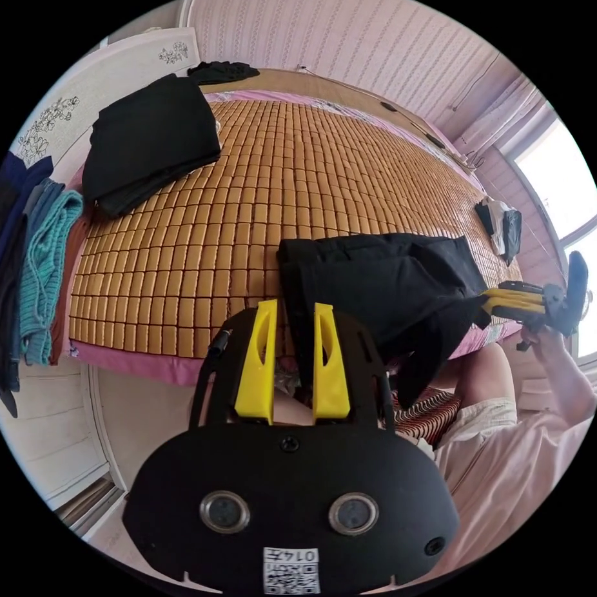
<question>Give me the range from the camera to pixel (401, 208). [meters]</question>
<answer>approx. 0.40 m</answer>
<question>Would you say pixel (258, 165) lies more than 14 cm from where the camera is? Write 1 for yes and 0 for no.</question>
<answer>1</answer>
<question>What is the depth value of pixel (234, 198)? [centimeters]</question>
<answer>approx. 29 cm</answer>
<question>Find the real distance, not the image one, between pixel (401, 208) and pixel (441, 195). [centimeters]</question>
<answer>approx. 33 cm</answer>
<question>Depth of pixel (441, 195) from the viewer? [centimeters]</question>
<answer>approx. 50 cm</answer>
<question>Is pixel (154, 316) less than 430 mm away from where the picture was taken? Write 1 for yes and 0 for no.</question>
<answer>1</answer>
